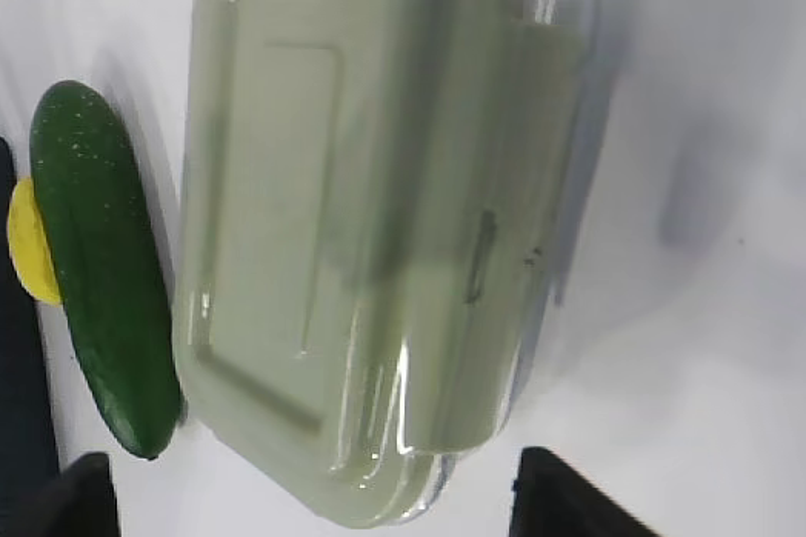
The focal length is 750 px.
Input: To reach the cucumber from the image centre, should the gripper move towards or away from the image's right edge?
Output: away from
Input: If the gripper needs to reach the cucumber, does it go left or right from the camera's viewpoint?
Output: left
